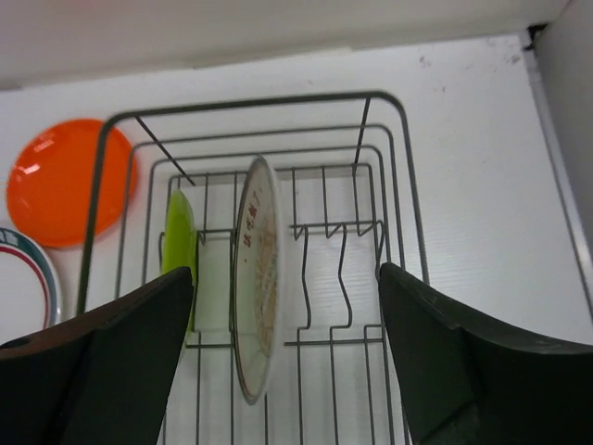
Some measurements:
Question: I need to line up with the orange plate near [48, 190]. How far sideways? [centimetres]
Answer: 27.8 centimetres to the left

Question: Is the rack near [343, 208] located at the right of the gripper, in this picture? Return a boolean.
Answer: true

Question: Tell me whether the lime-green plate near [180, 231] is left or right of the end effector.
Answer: left

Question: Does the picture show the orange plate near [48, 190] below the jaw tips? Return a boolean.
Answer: false

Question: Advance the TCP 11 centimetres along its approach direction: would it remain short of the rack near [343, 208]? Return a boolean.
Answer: true

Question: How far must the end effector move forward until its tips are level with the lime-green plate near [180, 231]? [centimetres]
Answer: approx. 7.9 centimetres

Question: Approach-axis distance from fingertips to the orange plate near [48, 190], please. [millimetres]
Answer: approx. 215 millimetres

